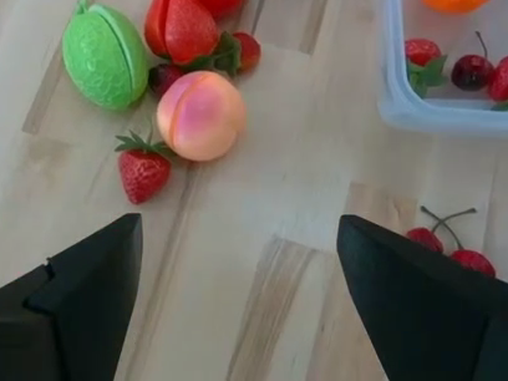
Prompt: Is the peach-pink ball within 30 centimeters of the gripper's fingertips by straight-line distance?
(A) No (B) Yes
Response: (B) Yes

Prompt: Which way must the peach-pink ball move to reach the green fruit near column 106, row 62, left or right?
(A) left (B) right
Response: (A) left

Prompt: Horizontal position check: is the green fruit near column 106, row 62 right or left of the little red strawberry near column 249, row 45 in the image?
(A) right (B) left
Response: (B) left

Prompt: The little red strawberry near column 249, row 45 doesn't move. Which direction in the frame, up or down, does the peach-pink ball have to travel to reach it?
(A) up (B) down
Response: (A) up

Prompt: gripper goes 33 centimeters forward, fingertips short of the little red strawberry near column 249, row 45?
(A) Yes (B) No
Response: (B) No

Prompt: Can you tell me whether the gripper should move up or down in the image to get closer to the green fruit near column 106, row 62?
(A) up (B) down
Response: (A) up

